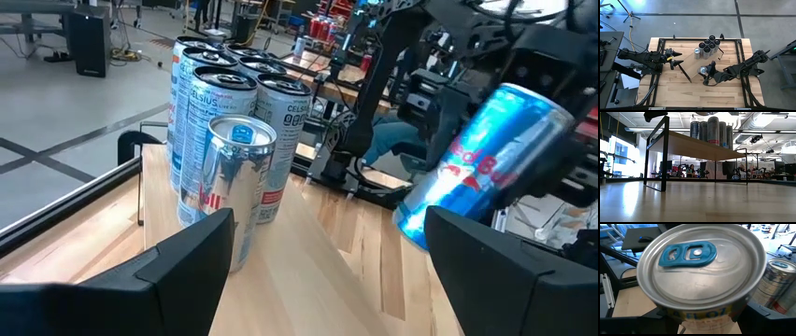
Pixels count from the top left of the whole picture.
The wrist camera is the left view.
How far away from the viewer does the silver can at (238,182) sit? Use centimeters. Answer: Roughly 22.6 centimeters.
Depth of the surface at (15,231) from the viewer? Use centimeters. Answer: Its depth is about 41.0 centimeters.
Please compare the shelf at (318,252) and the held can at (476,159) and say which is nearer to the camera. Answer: Pretty sure it's the held can.
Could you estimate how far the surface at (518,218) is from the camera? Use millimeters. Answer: It's roughly 2948 millimeters from the lens.
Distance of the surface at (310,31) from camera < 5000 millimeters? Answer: yes
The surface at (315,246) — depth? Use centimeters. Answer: About 34.5 centimeters.
